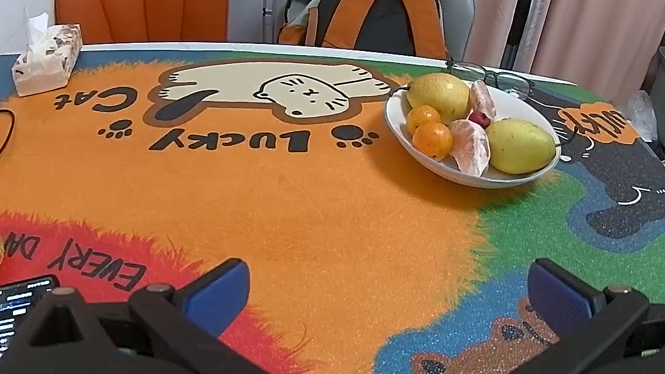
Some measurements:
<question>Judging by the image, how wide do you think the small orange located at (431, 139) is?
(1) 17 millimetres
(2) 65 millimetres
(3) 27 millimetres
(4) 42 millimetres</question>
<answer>4</answer>
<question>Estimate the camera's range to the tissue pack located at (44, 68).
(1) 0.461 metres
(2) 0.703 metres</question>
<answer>1</answer>
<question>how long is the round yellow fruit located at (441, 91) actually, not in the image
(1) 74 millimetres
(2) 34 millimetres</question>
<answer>1</answer>
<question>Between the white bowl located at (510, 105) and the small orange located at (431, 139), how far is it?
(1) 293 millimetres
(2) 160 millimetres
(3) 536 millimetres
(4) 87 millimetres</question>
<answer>2</answer>
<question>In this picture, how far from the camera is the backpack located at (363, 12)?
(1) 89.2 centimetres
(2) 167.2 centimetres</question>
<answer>1</answer>
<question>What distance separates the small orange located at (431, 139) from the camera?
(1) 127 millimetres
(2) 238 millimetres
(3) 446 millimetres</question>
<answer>3</answer>
